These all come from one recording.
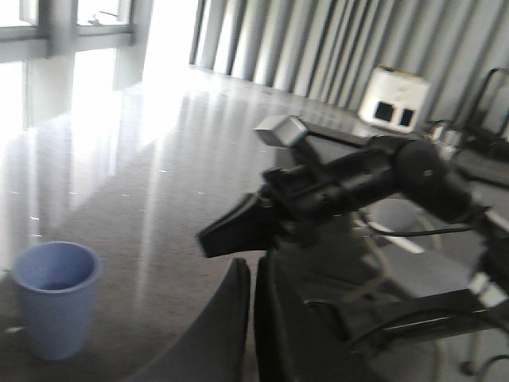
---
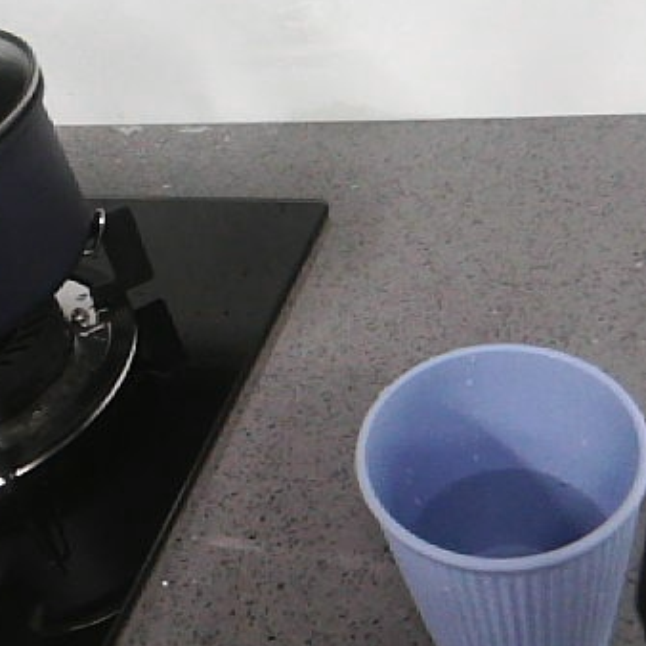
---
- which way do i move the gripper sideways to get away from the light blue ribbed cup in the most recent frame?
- Left.
